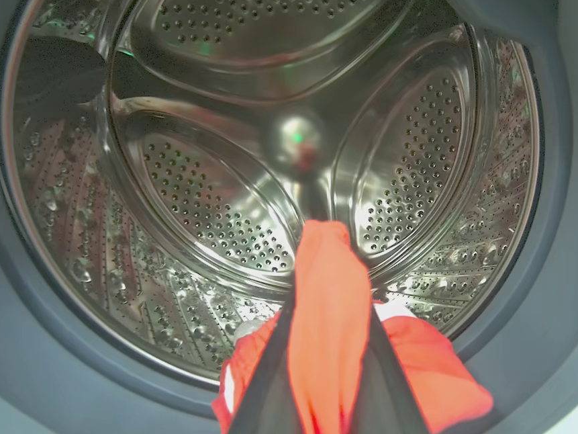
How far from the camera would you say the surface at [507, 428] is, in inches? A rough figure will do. Its depth is about 5 inches.
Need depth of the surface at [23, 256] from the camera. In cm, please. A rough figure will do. I'd estimate 20 centimeters.
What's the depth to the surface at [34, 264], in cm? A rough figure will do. 21 centimeters, roughly.
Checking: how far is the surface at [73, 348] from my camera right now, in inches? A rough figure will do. It's about 8 inches away.
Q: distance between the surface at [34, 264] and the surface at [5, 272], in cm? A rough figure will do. 2 centimeters or so.
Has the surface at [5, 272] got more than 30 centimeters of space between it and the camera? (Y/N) N
